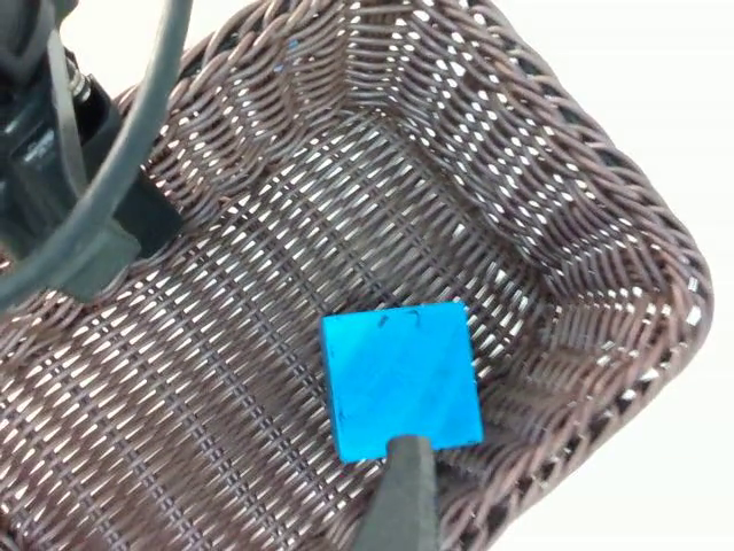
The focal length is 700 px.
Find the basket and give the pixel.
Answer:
[574,207]

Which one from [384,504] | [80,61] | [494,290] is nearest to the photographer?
[384,504]

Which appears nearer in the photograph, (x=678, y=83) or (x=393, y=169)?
(x=393, y=169)

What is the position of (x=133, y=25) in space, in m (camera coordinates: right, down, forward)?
(-0.139, -0.162, 0.424)

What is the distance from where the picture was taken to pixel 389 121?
0.344m

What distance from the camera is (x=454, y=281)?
1.110ft

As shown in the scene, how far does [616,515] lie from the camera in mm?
359

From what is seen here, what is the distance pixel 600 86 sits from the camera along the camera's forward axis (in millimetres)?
432

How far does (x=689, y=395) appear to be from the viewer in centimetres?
38.0

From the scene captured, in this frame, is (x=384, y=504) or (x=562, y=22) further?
(x=562, y=22)

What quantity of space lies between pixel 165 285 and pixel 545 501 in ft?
0.720

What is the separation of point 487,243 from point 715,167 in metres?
0.175

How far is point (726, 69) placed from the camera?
1.449 feet

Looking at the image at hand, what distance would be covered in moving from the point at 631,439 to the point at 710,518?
0.054 meters

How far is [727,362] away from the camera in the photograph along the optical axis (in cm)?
38.7

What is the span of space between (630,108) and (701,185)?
63 mm

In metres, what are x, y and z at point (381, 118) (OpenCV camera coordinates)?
(0.008, -0.087, 0.343)

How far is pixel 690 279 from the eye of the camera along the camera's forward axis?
0.262 m
